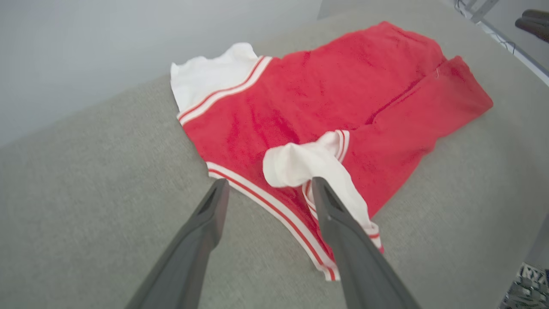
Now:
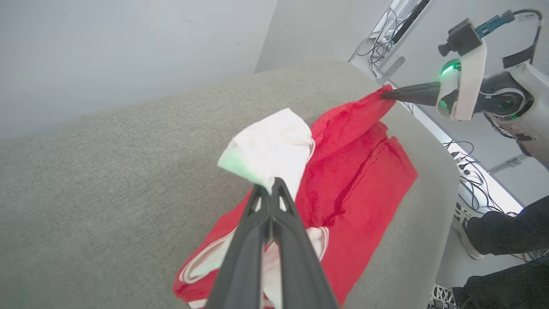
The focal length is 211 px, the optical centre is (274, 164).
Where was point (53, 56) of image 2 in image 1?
[140, 35]
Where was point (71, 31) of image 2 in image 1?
[152, 10]
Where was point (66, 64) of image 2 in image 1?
[151, 42]
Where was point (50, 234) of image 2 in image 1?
[158, 175]
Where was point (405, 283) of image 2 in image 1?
[498, 247]
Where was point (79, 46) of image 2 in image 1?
[159, 23]
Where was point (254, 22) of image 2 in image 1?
out of view
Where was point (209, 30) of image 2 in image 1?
out of view
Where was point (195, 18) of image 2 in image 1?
out of view
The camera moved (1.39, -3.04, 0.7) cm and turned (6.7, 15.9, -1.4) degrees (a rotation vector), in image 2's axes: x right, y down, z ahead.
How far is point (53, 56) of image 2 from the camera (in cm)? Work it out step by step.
Same point in image 1: (140, 35)
Lens distortion: too large to triangulate
Estimated depth ≈ 30.1 cm
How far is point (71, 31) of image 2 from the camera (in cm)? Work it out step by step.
Same point in image 1: (152, 10)
Lens distortion: too large to triangulate
Estimated depth ≈ 29.6 cm
